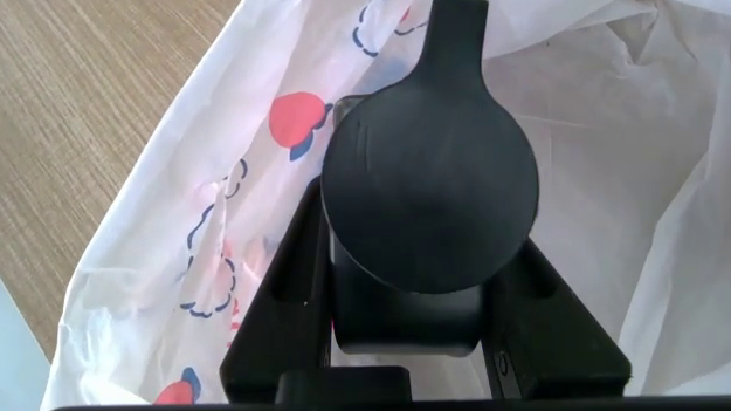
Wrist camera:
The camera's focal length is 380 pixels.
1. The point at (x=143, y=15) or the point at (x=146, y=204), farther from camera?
The more distant is the point at (x=143, y=15).
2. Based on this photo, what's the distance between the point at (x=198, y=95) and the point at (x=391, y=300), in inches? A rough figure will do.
Roughly 3 in in a straight line.
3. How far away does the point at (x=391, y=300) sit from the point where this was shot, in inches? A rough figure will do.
3 in, roughly.
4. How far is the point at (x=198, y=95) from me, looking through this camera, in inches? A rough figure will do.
I'd say 5 in.
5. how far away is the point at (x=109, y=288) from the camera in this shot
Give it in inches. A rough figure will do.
Its depth is about 5 in.
